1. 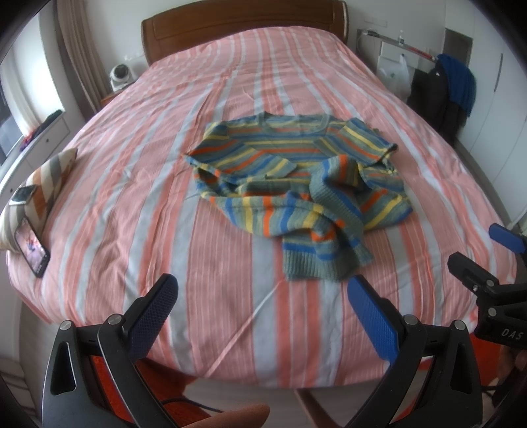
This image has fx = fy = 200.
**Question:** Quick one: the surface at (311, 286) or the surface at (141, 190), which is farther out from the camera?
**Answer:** The surface at (141, 190).

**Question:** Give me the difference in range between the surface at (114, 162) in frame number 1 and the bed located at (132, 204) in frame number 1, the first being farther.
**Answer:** 83 millimetres.

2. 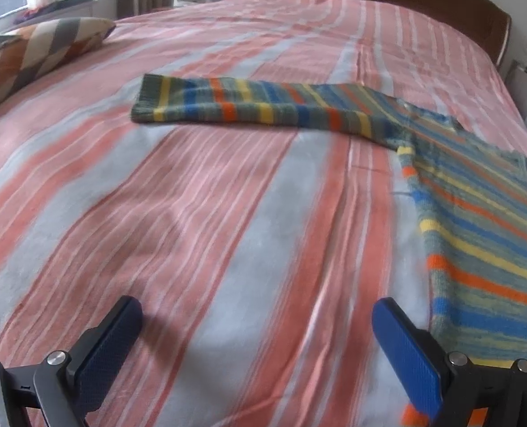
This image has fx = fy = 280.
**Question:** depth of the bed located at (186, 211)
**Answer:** 142 millimetres.

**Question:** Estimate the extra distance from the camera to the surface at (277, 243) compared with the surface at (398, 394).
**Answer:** 44 millimetres.

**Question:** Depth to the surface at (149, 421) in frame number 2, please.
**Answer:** 74 millimetres.

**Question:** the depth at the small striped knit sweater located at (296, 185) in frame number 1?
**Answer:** 283 millimetres.

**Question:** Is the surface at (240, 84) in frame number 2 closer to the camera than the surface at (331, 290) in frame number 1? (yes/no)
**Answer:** No.

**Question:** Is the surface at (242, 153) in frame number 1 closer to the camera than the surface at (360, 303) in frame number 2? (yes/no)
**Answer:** No.

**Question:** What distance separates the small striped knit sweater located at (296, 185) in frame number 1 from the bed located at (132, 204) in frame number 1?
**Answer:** 282 millimetres.

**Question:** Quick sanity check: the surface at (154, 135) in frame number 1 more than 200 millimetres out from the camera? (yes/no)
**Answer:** Yes.

